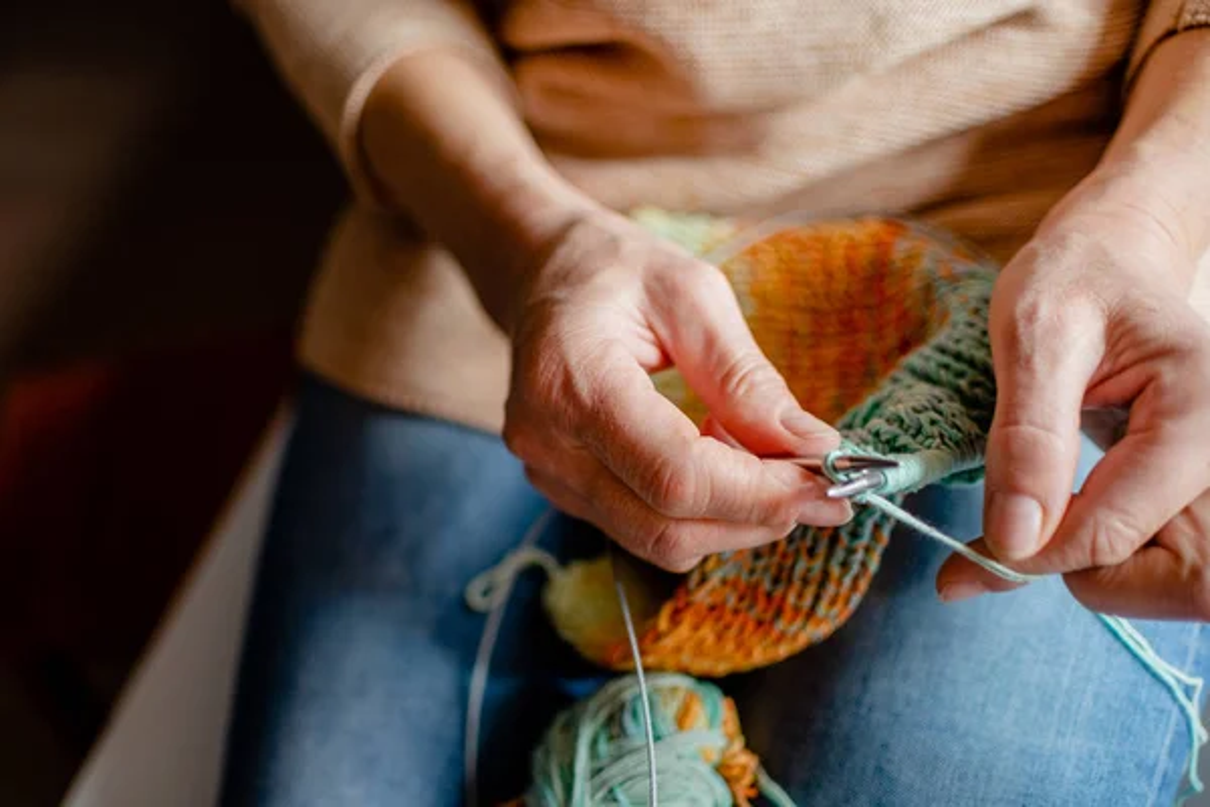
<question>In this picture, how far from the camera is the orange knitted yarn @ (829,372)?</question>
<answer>about 527 mm</answer>
